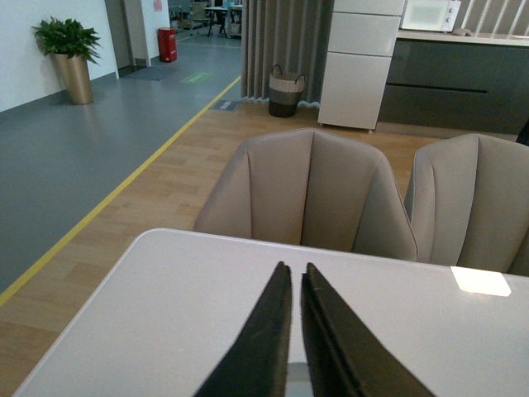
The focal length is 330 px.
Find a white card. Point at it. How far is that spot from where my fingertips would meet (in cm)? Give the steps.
Where the fingertips would meet: pixel (293, 272), depth ≈ 10.2 cm
White card: pixel (479, 282), depth ≈ 61.9 cm
Ahead = object depth - fingertip depth = 61.9 - 10.2 = 51.7 cm
Right of the fingertips ≈ 40.0 cm
Down from the fingertips ≈ 12.9 cm
Total distance = sqrt(ahead^2 + right^2 + down^2) = sqrt(51.7^2 + 40.0^2 + 12.9^2) = 66.6 cm
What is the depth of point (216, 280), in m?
0.60
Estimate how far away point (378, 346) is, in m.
0.07
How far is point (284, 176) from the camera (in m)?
0.77
